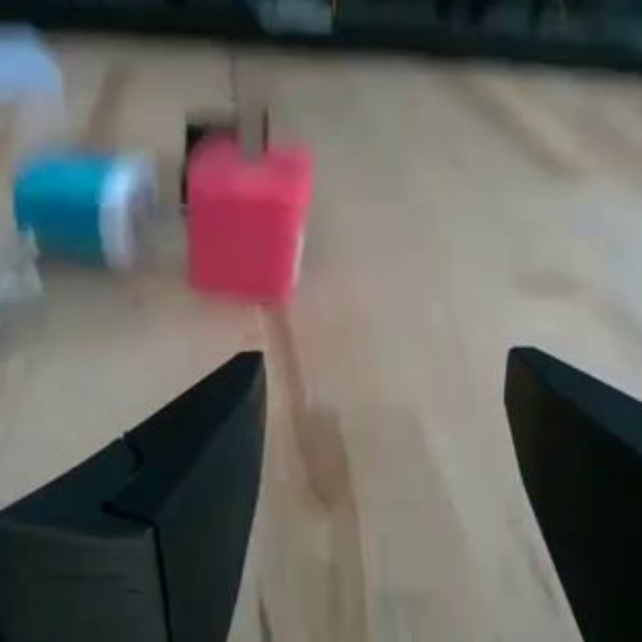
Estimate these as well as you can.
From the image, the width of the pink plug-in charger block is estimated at 3.2 cm.
